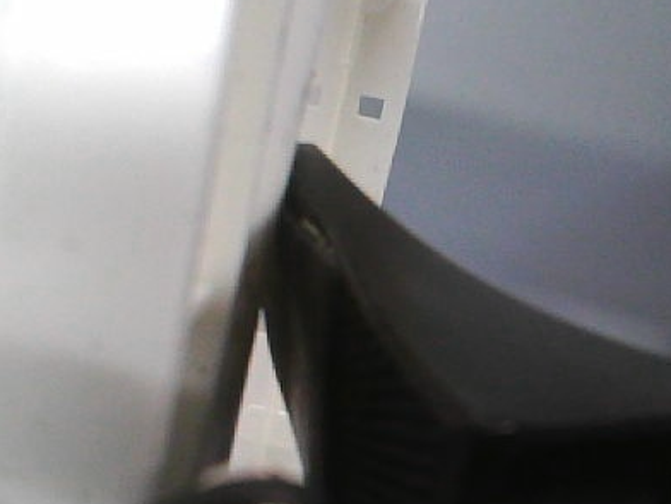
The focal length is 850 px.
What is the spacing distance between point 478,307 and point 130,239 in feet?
0.112

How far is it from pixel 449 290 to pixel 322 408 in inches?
0.93

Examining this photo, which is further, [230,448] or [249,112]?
[230,448]

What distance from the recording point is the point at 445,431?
0.195ft

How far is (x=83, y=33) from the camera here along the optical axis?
7.8cm

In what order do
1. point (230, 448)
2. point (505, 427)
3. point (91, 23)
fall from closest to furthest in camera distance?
point (505, 427), point (91, 23), point (230, 448)

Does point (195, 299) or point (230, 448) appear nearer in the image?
point (195, 299)

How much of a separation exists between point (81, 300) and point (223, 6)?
0.031 meters

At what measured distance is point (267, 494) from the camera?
0.215 feet

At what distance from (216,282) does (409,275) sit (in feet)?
0.067

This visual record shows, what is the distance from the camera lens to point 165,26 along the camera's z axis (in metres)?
0.077

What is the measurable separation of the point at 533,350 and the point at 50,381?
0.046 meters

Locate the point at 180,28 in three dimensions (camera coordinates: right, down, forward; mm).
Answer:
(-14, -20, 77)

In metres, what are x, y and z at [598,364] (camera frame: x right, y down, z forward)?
(0.021, 0.009, 0.068)

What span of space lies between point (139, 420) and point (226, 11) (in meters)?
0.040

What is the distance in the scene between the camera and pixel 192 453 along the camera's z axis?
0.296 ft

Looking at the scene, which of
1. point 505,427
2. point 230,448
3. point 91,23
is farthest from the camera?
point 230,448

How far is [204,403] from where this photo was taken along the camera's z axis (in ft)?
0.301

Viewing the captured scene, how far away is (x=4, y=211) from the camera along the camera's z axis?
0.081 meters

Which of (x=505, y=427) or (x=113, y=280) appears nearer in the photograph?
(x=505, y=427)

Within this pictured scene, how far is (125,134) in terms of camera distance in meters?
0.079

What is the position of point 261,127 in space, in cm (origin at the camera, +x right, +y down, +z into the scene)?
(-0.8, -1.4, 9.2)

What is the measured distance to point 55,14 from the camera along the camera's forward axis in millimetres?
79
